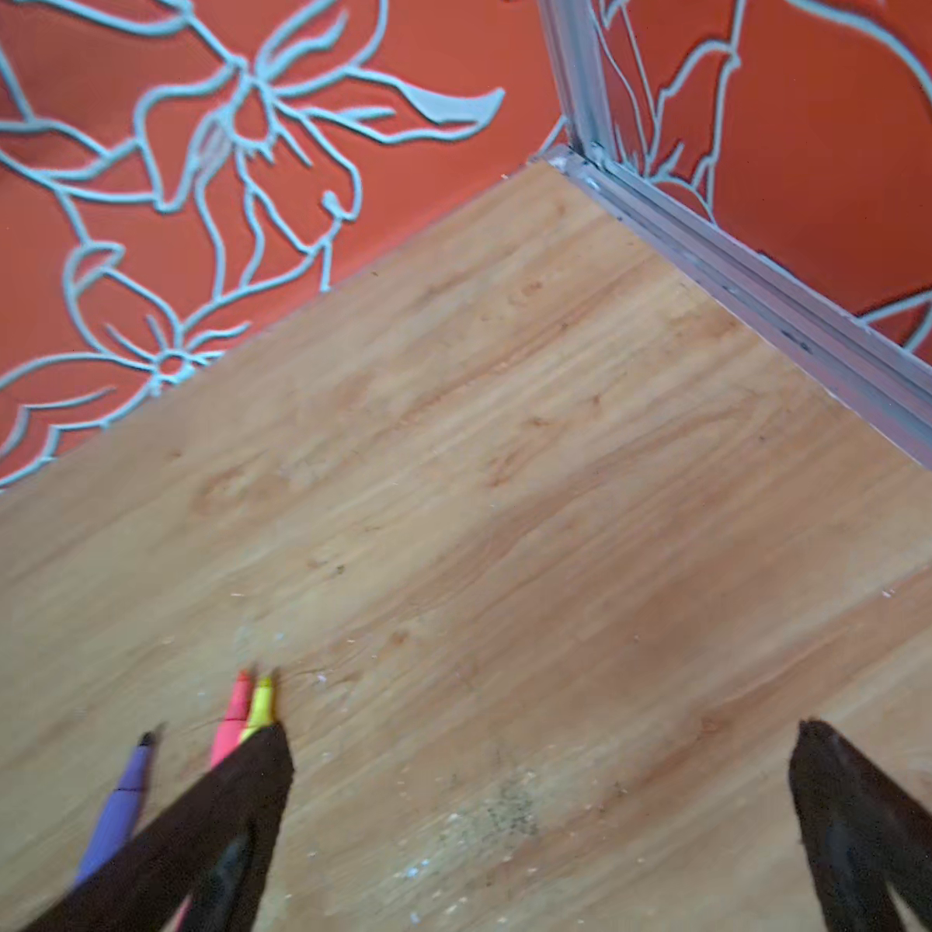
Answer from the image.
A card covers exactly one half of the image, left or right. Which half must it be if the yellow pen at (261, 707) is showing?
Answer: right
If your gaze crosses the photo side to side and lands on the purple pen at (121, 810) later than the yellow pen at (261, 707), which edge is it heading toward, left or right?
Answer: left
I want to add a text label beside the purple pen at (121, 810) on its side facing the gripper. Should it go to the left or right of the purple pen at (121, 810)?
Answer: right
